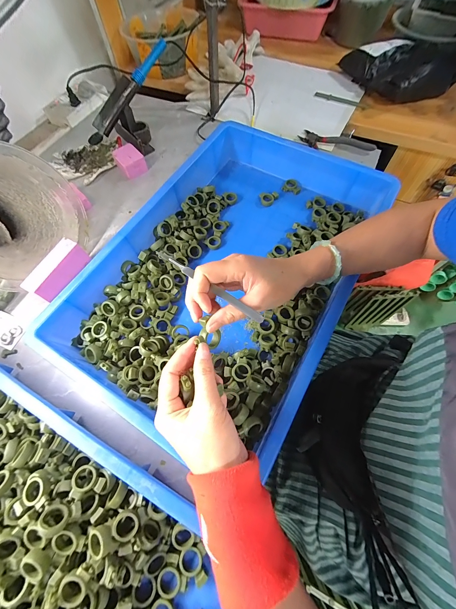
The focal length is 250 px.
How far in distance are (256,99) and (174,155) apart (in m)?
0.279

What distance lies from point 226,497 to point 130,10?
149.5 cm

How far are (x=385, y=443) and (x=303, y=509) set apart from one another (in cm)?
19.9

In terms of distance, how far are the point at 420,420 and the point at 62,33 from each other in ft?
3.923

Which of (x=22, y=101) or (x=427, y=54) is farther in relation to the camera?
(x=22, y=101)

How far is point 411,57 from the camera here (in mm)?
635

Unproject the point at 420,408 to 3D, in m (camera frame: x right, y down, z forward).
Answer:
(0.229, 0.123, 0.294)

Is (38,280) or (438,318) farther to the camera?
(438,318)

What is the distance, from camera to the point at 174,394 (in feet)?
0.805

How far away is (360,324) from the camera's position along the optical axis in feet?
3.604

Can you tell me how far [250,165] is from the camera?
571 mm

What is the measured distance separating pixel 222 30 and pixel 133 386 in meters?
1.191

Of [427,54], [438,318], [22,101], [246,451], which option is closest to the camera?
[246,451]

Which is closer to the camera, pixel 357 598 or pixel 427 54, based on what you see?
pixel 357 598

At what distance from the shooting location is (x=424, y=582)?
0.720 feet

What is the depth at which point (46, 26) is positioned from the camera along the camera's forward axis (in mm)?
646

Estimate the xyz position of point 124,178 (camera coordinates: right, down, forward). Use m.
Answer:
(-0.248, -0.301, 0.594)

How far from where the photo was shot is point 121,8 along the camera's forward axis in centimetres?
75.1

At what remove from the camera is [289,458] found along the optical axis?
0.448m

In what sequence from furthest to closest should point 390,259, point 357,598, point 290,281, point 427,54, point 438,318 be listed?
point 438,318 → point 427,54 → point 357,598 → point 390,259 → point 290,281

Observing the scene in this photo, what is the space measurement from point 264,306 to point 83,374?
9.90 inches

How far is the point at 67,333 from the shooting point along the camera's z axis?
1.324 feet

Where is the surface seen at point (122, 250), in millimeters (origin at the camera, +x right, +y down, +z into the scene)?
(-182, -92, 424)
